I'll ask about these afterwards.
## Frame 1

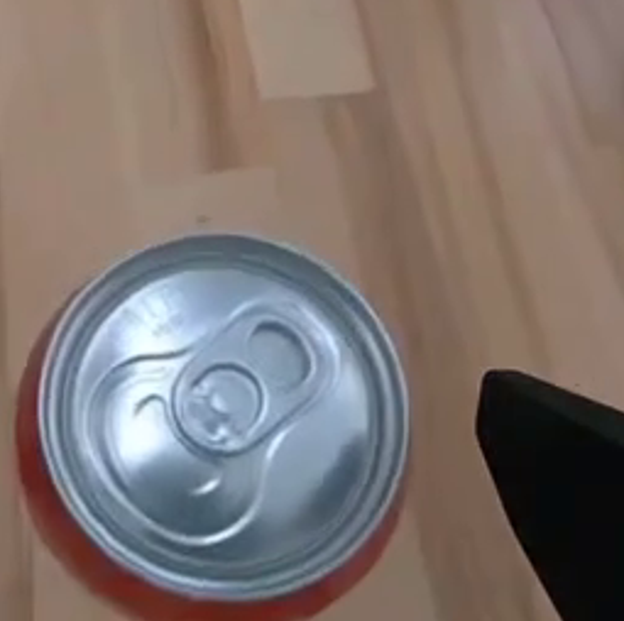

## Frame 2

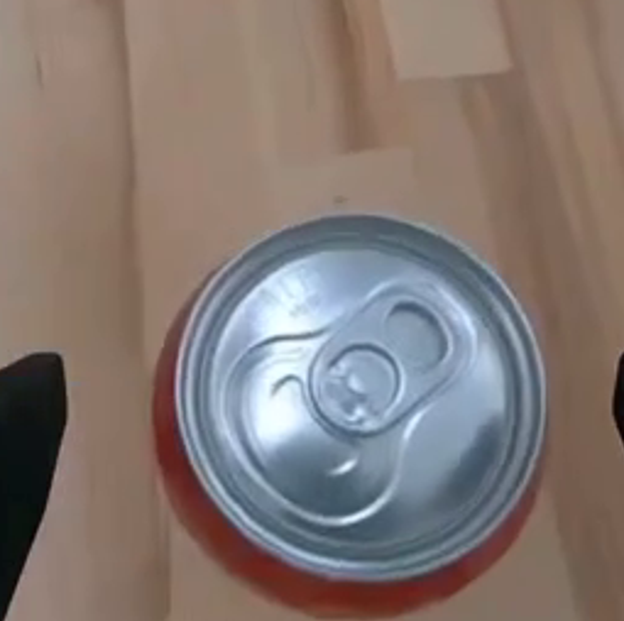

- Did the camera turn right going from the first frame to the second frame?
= no
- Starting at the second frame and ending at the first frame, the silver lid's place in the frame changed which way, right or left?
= left
